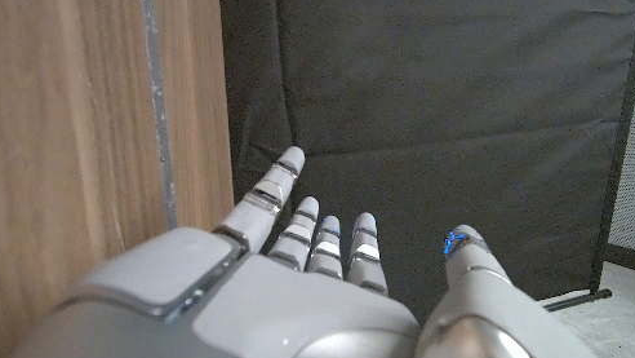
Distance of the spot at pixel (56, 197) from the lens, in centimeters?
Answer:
approx. 6.6 cm
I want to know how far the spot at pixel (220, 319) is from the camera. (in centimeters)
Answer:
approx. 5.5 cm
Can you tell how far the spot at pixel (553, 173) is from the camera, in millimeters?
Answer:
approx. 526 mm
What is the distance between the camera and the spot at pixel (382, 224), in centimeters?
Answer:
approx. 52.3 cm
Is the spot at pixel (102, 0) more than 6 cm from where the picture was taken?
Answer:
yes
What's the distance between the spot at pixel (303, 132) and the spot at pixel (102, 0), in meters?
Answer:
approx. 0.410 m
